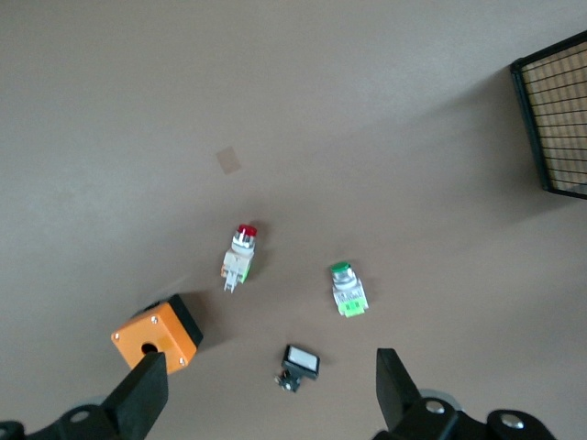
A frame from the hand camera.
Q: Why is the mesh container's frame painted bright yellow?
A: The mesh container's frame isn't yellow; it's a dark, blackish colour.
Q: Find the real distance, not the image one, between the red button at pixel column 241, row 258 and the orange box at pixel column 156, row 335. A rough figure will do.
A: roughly 14 centimeters
Q: How far away does the red button at pixel column 241, row 258 sit from the point where this was shot? A rough figure will do.
A: roughly 44 centimeters
Q: I want to know how far the surface at column 112, row 21 is from the camera. A rough figure will do.
A: roughly 41 centimeters
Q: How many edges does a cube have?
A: A cube has twelve edges.
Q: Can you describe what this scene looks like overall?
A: Several small parts lie on a plain grey-beige surface, including two push-button-like pieces, an orange and black box with a hole, and a small black part with a pale rectangular face. A dark-framed wire mesh container is partly visible at the upper right. Two black gripper fingers reach in from the bottom edge.
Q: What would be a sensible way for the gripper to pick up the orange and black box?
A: Close the fingers gently on two opposite sides of the box, keeping clear of the hole in its face.
